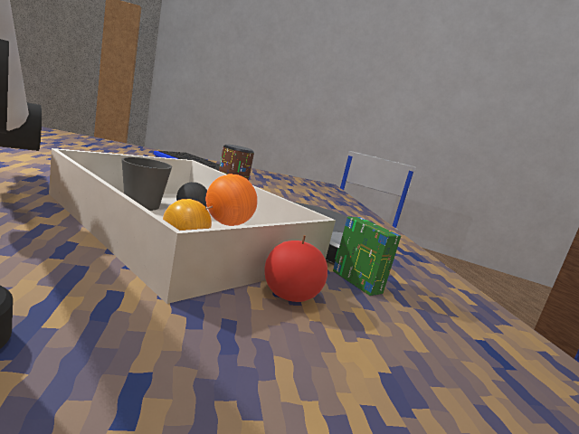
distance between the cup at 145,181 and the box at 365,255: 36.7 centimeters
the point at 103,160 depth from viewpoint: 64.3 centimeters
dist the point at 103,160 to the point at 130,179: 8.9 centimeters
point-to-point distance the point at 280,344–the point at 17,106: 37.2 centimeters
